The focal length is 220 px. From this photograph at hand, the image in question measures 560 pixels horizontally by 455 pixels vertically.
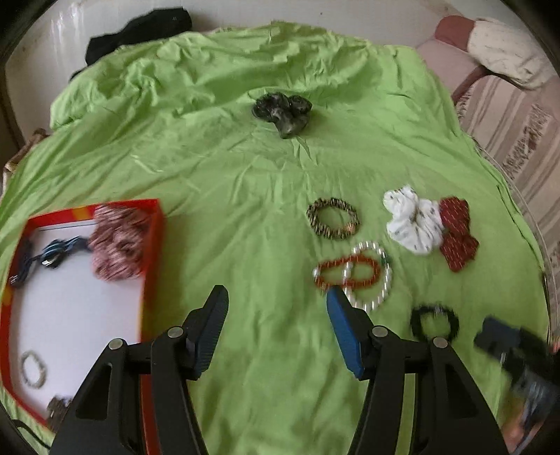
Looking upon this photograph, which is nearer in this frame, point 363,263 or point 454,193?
point 363,263

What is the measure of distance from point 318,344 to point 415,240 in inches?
6.31

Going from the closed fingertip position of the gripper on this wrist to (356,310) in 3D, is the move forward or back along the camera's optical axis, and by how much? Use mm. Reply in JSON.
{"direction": "back", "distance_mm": 42}

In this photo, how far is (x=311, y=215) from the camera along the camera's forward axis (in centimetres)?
23.0

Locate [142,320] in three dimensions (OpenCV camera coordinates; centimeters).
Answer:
(-10.5, 6.7, 13.2)

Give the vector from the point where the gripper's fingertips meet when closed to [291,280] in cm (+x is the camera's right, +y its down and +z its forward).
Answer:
(1.2, 0.7, 5.9)

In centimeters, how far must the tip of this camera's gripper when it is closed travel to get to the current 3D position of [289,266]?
6.7

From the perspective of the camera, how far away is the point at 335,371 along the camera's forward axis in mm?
147

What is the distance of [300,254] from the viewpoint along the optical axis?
20.5 cm

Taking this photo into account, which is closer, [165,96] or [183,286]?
[183,286]

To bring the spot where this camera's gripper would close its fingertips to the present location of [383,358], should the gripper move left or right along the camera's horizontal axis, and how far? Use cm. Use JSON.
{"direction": "right", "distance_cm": 3.6}

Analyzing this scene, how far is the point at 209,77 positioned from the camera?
1.069ft

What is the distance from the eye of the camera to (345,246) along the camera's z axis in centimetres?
21.9

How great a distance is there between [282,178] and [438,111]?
45.3 cm

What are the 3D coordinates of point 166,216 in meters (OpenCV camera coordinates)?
(-0.127, -0.020, 0.220)

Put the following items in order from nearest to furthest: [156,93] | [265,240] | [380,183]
[265,240] < [380,183] < [156,93]

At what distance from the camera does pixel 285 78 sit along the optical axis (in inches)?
13.98

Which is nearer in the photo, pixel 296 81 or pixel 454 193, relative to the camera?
pixel 454 193

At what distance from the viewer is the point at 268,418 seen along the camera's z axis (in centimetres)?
11.9

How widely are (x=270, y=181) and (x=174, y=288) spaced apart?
0.539 ft

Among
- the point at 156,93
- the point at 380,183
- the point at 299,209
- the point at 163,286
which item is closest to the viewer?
the point at 163,286

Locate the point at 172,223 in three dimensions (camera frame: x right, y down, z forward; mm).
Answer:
(-116, -12, 215)

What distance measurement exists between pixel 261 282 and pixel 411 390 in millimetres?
177

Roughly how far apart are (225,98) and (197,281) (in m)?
0.363

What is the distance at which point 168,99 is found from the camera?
1.094 ft

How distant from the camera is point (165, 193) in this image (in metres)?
0.239

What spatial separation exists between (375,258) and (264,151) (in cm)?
20.5
